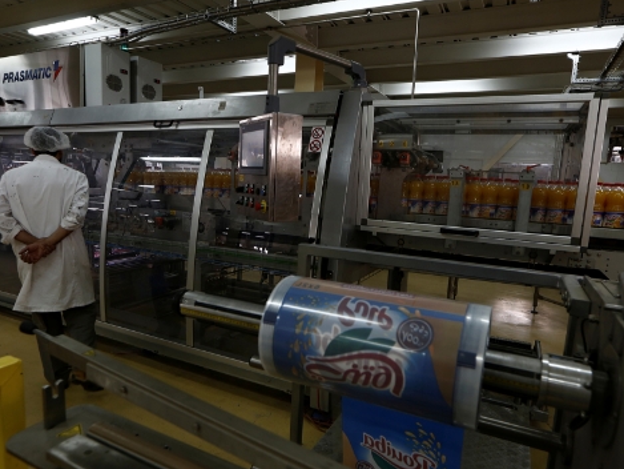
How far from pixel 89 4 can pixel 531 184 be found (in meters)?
4.79

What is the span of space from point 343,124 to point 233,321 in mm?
1513

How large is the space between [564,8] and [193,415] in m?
5.08

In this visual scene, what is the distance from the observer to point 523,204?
2200mm

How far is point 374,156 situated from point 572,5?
3168mm

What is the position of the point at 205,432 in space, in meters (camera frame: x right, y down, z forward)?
(-0.21, 0.40, 0.77)

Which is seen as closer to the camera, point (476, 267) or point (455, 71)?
point (476, 267)

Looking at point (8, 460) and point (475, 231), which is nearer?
point (8, 460)

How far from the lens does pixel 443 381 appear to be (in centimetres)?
75

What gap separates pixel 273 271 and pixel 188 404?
1.75 meters

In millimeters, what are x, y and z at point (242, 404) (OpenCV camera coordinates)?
(-463, 1135, 2554)

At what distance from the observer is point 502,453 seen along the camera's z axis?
158 centimetres

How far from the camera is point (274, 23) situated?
14.3 ft

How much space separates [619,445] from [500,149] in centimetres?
268

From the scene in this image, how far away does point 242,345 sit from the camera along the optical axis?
3.08 meters

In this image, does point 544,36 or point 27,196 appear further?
point 544,36

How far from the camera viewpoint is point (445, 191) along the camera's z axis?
2.48 meters

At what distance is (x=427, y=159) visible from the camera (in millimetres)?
2807

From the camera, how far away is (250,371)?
2553 millimetres

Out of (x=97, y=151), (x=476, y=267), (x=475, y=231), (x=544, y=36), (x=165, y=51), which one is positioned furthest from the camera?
(x=165, y=51)

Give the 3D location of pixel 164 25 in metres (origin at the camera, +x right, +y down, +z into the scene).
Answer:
(-1.39, -1.96, 3.66)

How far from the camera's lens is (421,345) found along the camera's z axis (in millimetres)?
767

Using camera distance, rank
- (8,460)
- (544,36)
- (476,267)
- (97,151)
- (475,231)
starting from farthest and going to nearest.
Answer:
(544,36) > (97,151) > (475,231) > (476,267) > (8,460)
